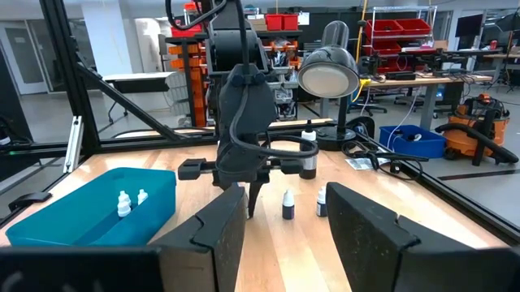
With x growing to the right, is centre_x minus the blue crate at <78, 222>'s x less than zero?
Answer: no
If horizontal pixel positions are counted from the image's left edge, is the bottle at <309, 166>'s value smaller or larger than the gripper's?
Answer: larger
